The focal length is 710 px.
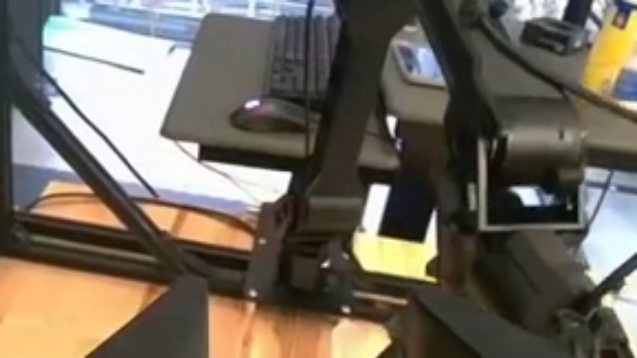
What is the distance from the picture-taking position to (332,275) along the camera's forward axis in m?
0.821

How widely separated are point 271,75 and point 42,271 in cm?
56.7

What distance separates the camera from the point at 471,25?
1.651ft

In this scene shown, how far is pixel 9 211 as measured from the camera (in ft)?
2.602

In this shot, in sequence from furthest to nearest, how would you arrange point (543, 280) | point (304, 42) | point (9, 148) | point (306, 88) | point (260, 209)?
point (304, 42) > point (306, 88) > point (260, 209) > point (9, 148) > point (543, 280)

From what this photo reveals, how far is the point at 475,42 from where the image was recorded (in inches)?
19.38

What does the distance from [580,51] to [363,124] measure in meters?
0.857

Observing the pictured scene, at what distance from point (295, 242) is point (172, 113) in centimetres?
38.8

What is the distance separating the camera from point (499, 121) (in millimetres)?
442

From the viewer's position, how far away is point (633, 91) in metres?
1.163

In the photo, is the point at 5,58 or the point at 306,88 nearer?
the point at 5,58

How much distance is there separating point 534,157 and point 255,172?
693 millimetres

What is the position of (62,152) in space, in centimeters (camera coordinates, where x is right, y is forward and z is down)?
(-27.7, 74.4, -2.9)

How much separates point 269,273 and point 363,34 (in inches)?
12.56

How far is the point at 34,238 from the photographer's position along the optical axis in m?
0.826

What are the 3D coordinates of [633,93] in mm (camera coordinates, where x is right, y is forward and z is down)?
(489, 1166, -134)

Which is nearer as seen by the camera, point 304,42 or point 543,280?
point 543,280

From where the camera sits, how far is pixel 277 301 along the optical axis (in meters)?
0.815

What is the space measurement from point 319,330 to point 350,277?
72mm

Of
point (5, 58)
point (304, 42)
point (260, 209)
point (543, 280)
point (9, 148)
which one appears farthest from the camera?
point (304, 42)

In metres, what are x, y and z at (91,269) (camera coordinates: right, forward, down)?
(-0.268, 0.812, 0.106)

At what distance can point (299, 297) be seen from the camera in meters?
0.817
